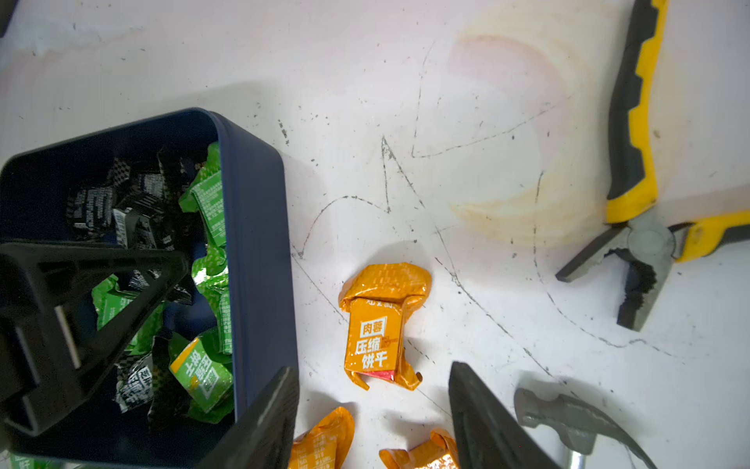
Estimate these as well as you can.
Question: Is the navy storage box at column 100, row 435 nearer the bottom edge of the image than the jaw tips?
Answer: yes

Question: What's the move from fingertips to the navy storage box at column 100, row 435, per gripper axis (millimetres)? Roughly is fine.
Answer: left: 190 mm / down: 114 mm / forward: 40 mm

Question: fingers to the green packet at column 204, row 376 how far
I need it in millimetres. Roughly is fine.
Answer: roughly 153 mm

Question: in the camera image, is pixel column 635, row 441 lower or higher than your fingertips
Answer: lower

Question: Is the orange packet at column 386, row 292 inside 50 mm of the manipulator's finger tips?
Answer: no

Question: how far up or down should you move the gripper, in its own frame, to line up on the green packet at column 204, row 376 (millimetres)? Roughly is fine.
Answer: down: 79 mm

